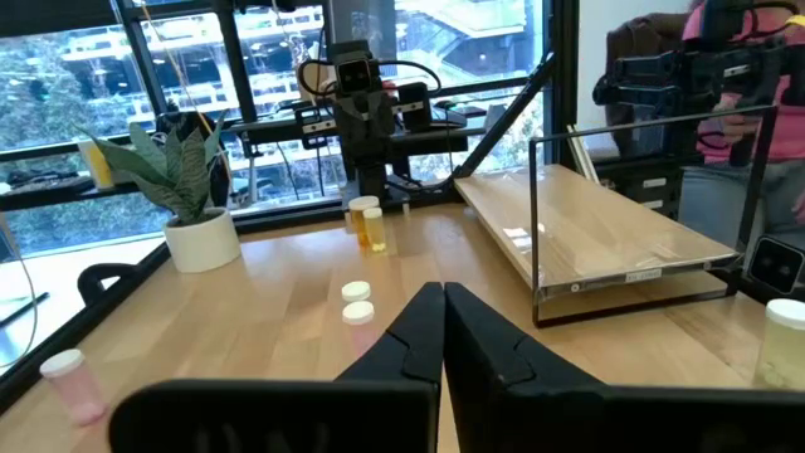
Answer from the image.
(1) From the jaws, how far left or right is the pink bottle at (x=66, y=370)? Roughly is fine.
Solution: 28 cm left
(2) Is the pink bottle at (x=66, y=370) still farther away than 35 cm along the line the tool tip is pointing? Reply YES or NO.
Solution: NO
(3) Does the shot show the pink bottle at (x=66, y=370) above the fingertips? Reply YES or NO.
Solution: NO
